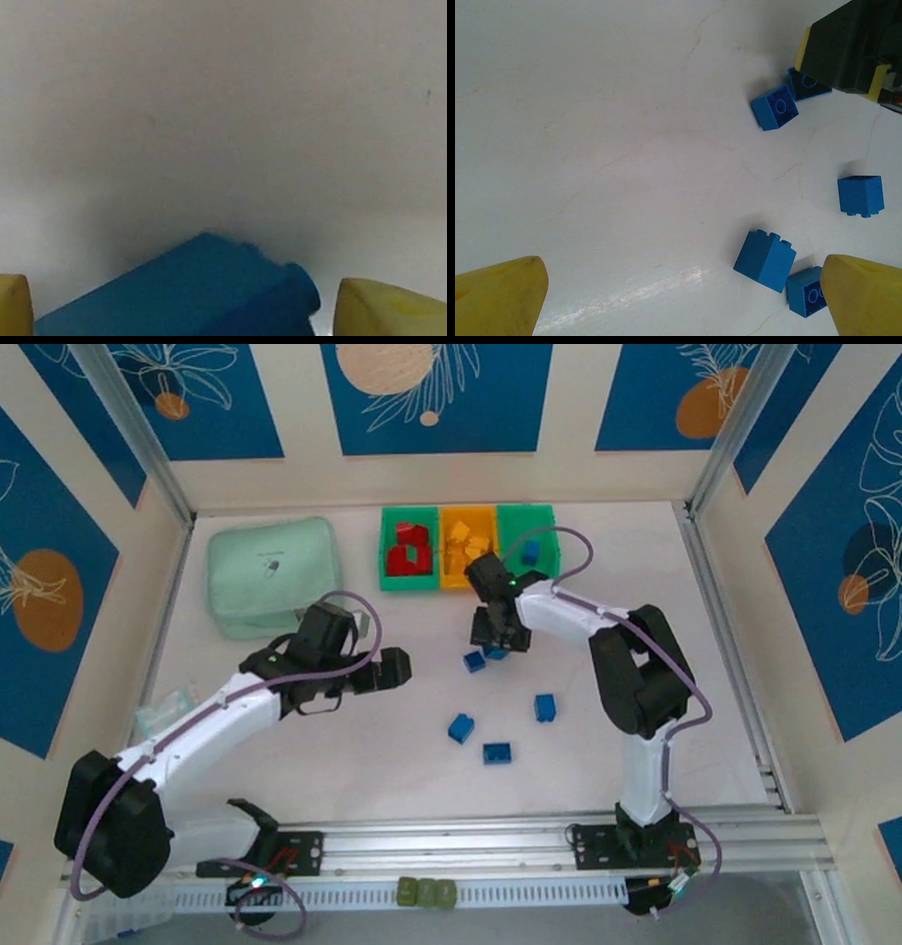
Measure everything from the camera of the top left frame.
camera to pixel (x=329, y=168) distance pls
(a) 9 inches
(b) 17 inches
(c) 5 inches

(c)

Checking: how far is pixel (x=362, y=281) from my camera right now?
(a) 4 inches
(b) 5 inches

(a)

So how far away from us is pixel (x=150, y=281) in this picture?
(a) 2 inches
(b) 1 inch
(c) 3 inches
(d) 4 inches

(d)

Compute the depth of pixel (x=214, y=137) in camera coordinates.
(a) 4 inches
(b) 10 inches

(a)

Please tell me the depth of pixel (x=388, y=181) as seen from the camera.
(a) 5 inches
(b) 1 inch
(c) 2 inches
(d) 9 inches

(a)

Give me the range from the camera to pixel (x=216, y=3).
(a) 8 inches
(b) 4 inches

(b)

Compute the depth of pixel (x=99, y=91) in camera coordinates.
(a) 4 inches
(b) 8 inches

(a)

